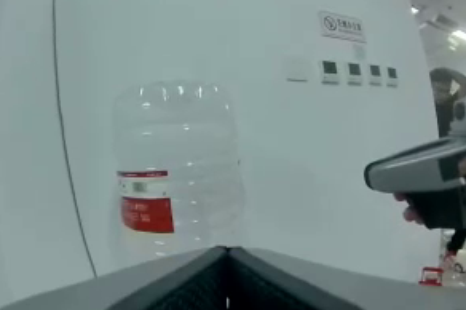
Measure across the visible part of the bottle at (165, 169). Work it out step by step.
Physical span ≈ 21.2 cm
Opposite edges: (117, 172), (238, 165)
Span in pixels = √((238 − 117)² + (172 − 165)²) = 121 px
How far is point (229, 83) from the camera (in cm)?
75.6
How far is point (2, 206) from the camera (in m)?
0.538
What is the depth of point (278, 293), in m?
0.074
